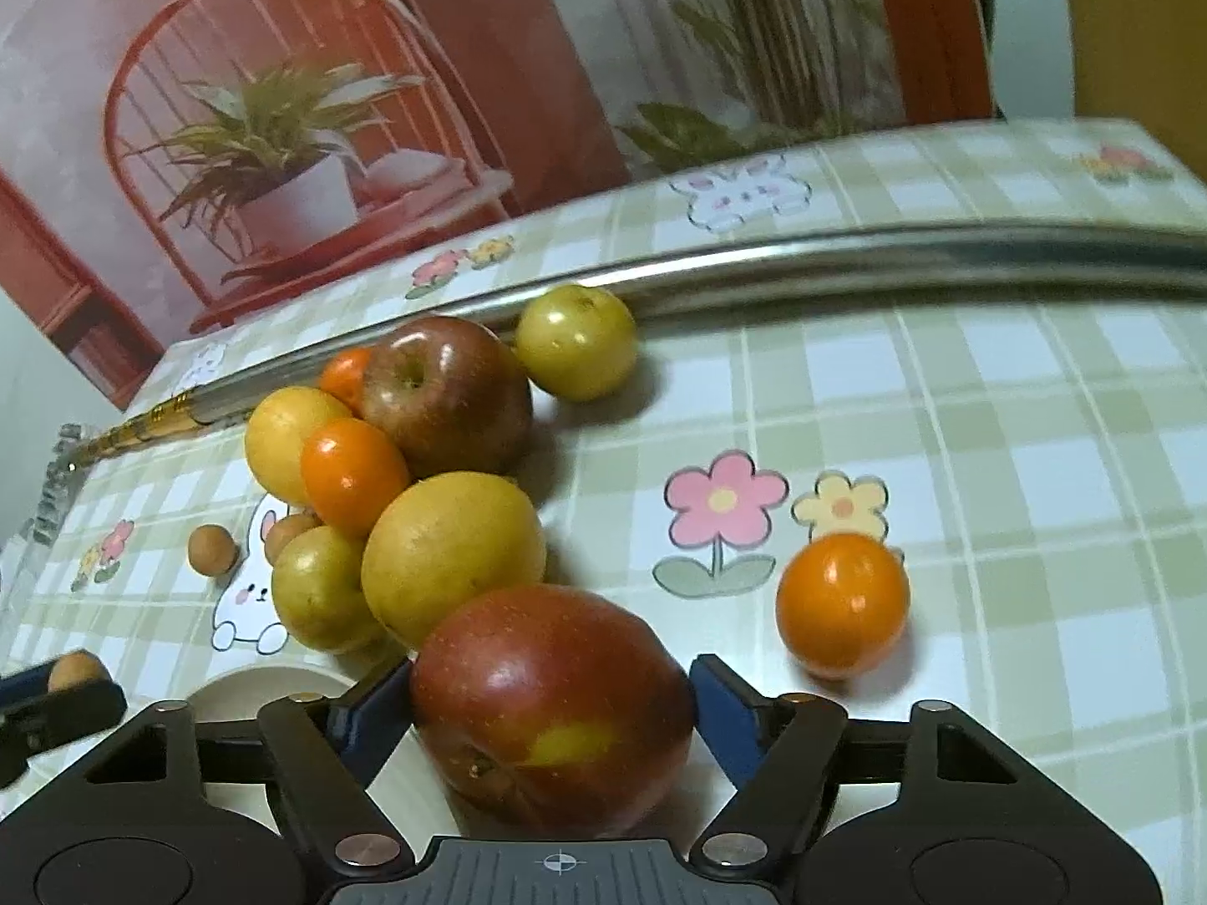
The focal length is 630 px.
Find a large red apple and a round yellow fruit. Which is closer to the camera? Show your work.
Large red apple: pixel (550, 704), depth ~ 10.7 cm
Round yellow fruit: pixel (453, 537), depth ~ 17.1 cm
Compare the depths: 10.7 < 17.1
Closer: large red apple
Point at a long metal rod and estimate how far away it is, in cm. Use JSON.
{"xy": [936, 258], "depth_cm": 19.4}
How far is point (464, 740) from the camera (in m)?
0.112
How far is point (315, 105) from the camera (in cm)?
47.5
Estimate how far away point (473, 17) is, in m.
0.412
